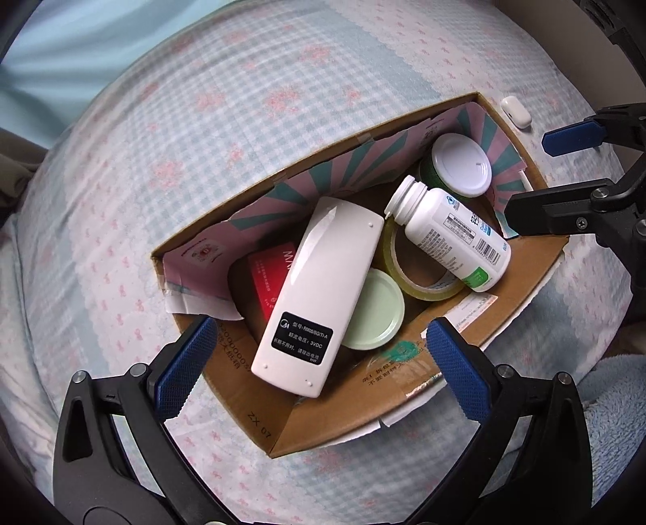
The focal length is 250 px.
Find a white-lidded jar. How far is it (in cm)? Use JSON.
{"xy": [460, 162], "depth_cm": 20.4}
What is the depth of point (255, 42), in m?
0.298
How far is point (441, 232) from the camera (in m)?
0.167
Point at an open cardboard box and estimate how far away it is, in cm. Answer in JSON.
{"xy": [347, 408], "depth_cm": 15.6}
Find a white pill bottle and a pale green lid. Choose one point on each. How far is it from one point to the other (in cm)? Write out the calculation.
White pill bottle: pixel (451, 238), depth ≈ 16.4 cm
Pale green lid: pixel (375, 310), depth ≈ 20.1 cm
Gap in the image plane ≈ 7.8 cm
Depth gap = 20.1 − 16.4 = 3.7 cm
Total distance = √(gap in the image plane² + depth gap²) = √(7.8² + 3.7²) = 8.6 cm
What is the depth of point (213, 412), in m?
0.224
